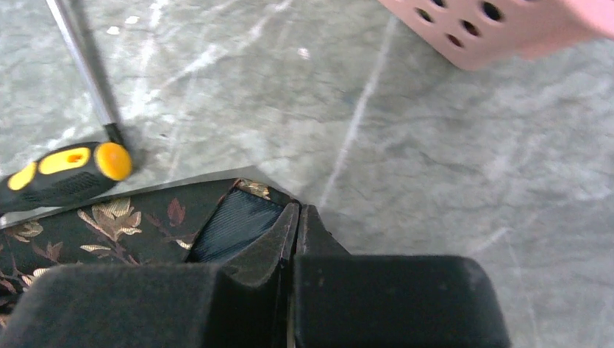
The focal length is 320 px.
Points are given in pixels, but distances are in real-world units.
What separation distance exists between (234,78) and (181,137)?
39 mm

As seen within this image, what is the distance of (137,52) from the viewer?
154mm

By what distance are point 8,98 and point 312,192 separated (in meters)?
0.161

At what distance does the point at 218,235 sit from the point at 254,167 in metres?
0.037

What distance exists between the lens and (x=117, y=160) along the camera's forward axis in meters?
0.143

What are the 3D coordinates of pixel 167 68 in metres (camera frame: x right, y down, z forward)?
(-0.067, -0.050, 0.154)

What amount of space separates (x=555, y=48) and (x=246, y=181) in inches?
4.93

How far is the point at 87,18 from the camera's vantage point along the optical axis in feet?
0.508

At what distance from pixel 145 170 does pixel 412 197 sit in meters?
0.131

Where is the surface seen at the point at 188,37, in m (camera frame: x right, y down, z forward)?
(-0.056, -0.065, 0.151)

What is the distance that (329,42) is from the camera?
0.145 metres

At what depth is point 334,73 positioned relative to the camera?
0.146 metres

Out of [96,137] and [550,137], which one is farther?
[96,137]

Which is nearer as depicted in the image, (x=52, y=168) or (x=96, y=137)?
(x=52, y=168)

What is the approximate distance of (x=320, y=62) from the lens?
5.76 inches

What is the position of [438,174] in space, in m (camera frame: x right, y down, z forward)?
(0.061, 0.000, 0.146)

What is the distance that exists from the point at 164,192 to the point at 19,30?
107mm

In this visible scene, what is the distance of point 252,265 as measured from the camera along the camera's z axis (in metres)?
0.078

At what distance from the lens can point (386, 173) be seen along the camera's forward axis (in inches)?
5.85

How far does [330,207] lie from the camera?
0.153 m
